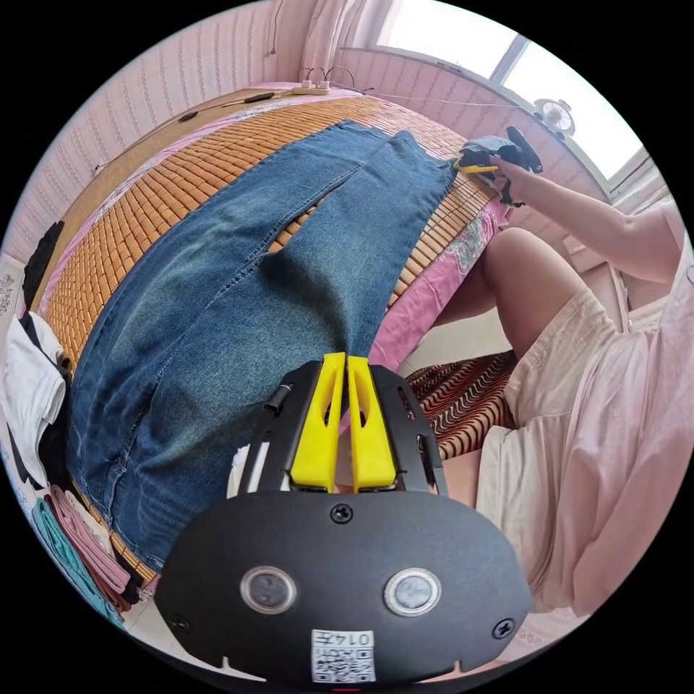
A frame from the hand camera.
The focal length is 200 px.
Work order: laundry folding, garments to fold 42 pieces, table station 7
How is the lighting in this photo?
Bright daylight from a window
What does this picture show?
A fisheye view over a black gripper with yellow fingers shows blue jeans spread on a mat of small brown tiles, with a person in light shorts on the right holding another gripper and folded clothes on the left.
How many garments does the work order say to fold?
42 pieces
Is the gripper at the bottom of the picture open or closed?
Closed, or very nearly so
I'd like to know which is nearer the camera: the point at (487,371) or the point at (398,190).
the point at (398,190)
